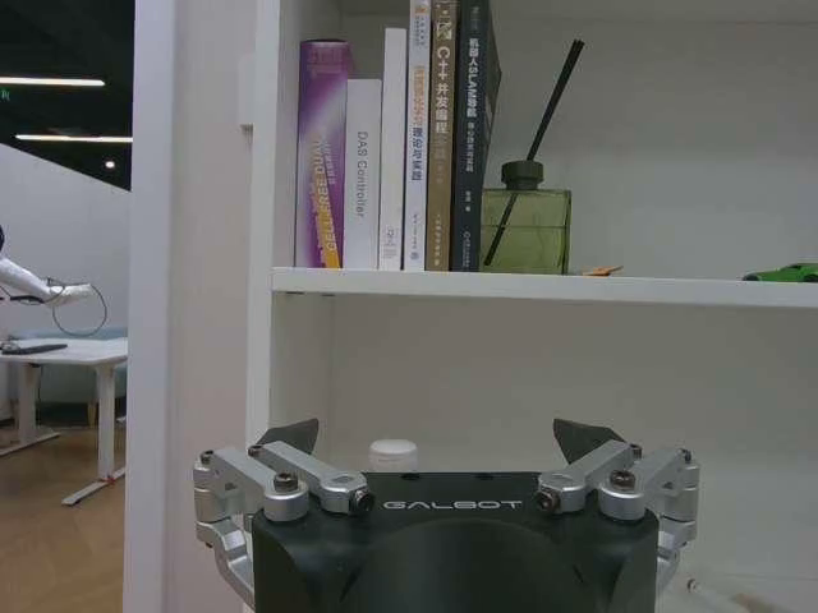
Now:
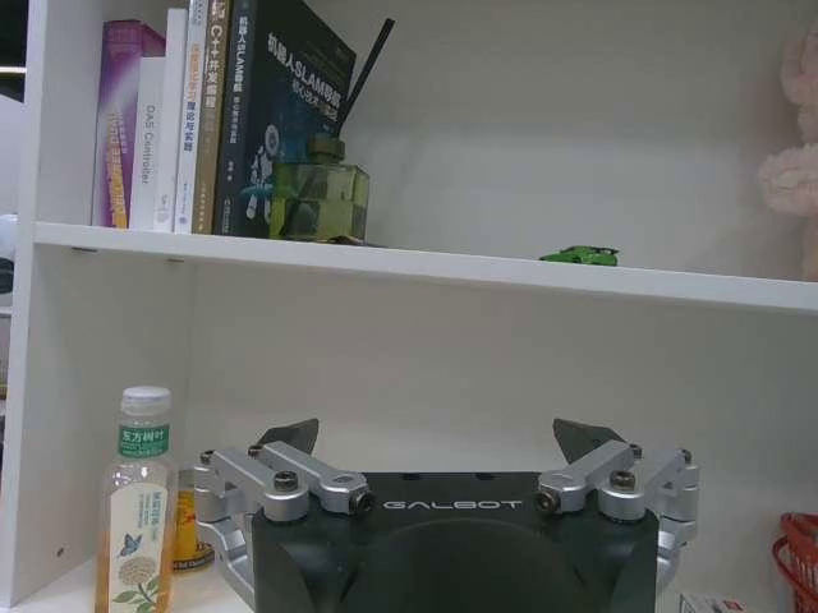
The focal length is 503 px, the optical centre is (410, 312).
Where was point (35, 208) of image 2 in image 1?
[271, 254]
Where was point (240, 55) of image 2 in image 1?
[473, 78]
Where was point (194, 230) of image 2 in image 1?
[429, 266]
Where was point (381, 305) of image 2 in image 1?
[541, 328]
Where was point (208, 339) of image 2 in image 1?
[351, 376]
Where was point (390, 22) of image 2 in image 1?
[579, 43]
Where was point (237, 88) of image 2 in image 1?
[470, 113]
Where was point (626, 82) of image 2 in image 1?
[768, 101]
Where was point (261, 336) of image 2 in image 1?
[412, 369]
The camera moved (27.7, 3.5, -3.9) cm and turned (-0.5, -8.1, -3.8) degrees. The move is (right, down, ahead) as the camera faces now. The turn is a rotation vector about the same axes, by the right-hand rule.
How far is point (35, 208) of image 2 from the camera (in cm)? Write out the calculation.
Same point in image 1: (271, 254)
Lens distortion: small
With the camera's turn undone = (271, 254) rotated by (0.5, 8.1, 3.8) degrees = (349, 245)
Shift in x = 349 - 35 = 314 px
Pixels from centre = 349 - 410 = -61 px
Depth = (focal length * move right - pixels from centre * move ahead) / shift = (503 * 27.7 - (-61) * (-3.9)) / 314 = (13933.1 - 237.9) / 314 = 13695.2 / 314 = 43.6 cm
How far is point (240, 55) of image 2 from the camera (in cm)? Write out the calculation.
Same point in image 1: (473, 78)
Lens distortion: small
With the camera's turn undone = (473, 78) rotated by (0.5, 8.1, 3.8) degrees = (564, 73)
Shift in x = 564 - 240 = 324 px
Pixels from centre = 564 - 410 = 154 px
Depth = (focal length * move right - pixels from centre * move ahead) / shift = (503 * 27.7 - 154 * (-3.9)) / 324 = (13933.1 - (-600.6)) / 324 = 14533.7 / 324 = 44.9 cm
